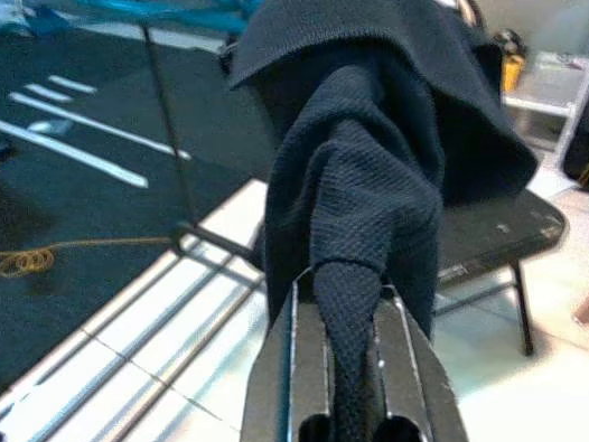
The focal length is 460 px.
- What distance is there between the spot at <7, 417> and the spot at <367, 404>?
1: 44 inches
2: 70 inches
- 1
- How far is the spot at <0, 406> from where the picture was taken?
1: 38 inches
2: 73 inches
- 1
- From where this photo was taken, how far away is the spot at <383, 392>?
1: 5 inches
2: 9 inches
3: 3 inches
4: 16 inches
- 3
